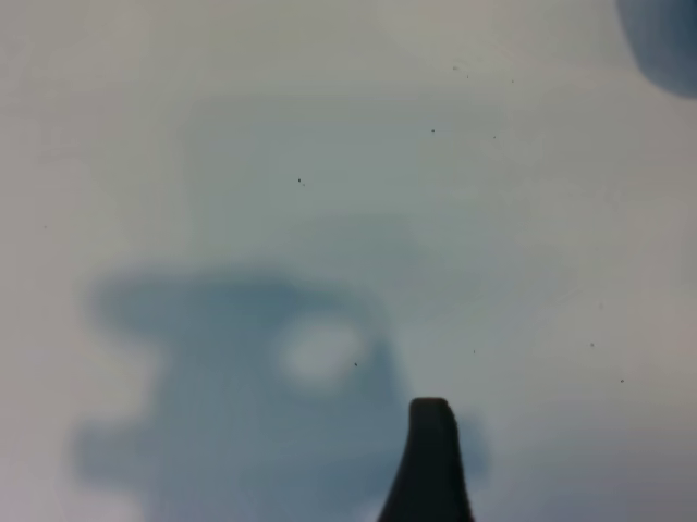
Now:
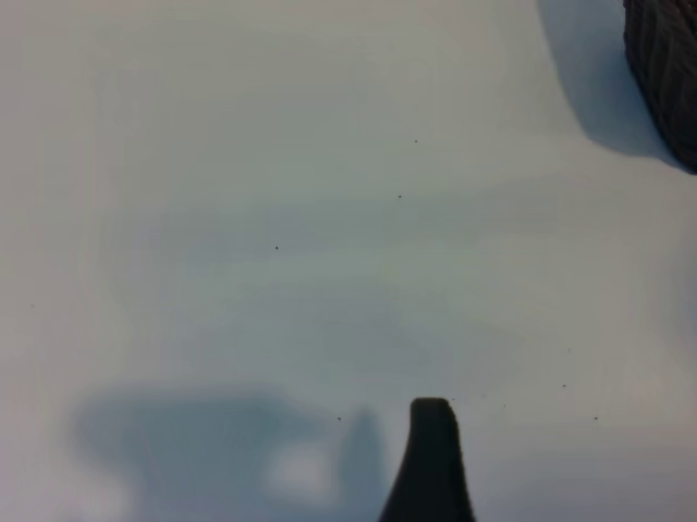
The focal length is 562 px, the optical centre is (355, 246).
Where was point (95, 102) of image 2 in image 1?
[104, 27]
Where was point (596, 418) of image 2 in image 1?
[609, 399]
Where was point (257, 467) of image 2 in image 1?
[261, 425]
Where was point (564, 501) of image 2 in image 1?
[568, 481]
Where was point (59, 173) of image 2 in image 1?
[65, 104]
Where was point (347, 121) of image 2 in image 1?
[373, 63]
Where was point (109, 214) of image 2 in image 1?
[117, 153]
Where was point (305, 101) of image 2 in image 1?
[329, 38]
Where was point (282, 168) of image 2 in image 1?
[301, 112]
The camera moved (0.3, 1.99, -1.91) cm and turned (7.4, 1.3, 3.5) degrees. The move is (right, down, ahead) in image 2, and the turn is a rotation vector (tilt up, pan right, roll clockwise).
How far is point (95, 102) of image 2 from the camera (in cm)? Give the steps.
Same point in image 1: (104, 27)
Lens distortion: small
Without the rotation = (104, 27) rotated by (-7.4, -1.3, -3.5) degrees = (88, 121)
Disparity in y = 121 - 102 = 19 px
Pixels from centre = 121 - 246 = -125 px
Depth = (focal length * move down - pixels from centre * move ahead) / disparity = (562 * 1.99 - (-125) * (-1.91)) / 19 = (1118.38 - 238.75) / 19 = 879.63 / 19 = 46.3 cm
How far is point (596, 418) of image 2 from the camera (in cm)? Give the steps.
Same point in image 1: (609, 399)
Lens distortion: small
Without the rotation = (609, 399) rotated by (-7.4, -1.3, -3.5) degrees = (616, 462)
Disparity in y = 462 - 418 = 44 px
Pixels from centre = 462 - 246 = 216 px
Depth = (focal length * move down - pixels from centre * move ahead) / disparity = (562 * 1.99 - 216 * (-1.91)) / 44 = (1118.38 - (-412.56)) / 44 = 1530.94 / 44 = 34.8 cm
